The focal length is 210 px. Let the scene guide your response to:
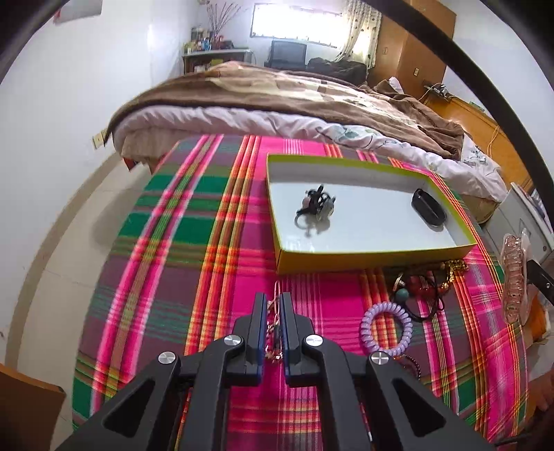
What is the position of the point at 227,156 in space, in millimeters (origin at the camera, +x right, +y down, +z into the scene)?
(-71, -129, 296)

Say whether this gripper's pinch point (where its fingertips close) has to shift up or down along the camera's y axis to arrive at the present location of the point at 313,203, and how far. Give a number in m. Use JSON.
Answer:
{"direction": "up", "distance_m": 0.074}

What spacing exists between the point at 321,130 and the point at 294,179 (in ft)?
1.333

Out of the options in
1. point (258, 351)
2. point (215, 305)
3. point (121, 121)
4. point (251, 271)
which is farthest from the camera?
point (121, 121)

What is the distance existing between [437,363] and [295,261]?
6.82 inches

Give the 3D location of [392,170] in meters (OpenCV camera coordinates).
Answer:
(0.180, -0.111, 0.278)

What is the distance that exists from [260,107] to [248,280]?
2.051ft

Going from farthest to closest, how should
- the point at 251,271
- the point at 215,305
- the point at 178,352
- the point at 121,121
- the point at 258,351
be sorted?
the point at 121,121
the point at 251,271
the point at 215,305
the point at 178,352
the point at 258,351

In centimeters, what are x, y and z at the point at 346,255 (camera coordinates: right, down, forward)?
(5.7, 1.0, 16.2)

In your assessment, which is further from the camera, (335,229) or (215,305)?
(335,229)

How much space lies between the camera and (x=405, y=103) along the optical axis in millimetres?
1186

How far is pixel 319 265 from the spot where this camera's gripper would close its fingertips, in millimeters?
59

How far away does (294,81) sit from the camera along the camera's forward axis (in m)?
0.910

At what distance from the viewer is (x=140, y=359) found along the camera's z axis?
0.391 feet

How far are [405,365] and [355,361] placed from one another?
120mm

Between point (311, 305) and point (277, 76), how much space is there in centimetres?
137.2

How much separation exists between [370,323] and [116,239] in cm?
25.9

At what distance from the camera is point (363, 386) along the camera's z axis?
0.061 metres

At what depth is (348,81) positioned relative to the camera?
172.9 centimetres

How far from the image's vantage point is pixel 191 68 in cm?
168.9

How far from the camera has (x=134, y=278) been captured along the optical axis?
160 mm

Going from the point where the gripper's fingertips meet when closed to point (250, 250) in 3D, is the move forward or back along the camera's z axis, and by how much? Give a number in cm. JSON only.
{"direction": "forward", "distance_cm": 6.4}

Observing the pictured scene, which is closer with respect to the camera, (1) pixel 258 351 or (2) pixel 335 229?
(1) pixel 258 351

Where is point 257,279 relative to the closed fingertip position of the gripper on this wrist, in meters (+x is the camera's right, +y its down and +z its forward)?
(-0.014, -0.004, 0.046)

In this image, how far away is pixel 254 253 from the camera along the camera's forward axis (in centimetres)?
19.3

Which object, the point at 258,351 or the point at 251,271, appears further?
the point at 251,271

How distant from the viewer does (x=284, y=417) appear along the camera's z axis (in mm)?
109
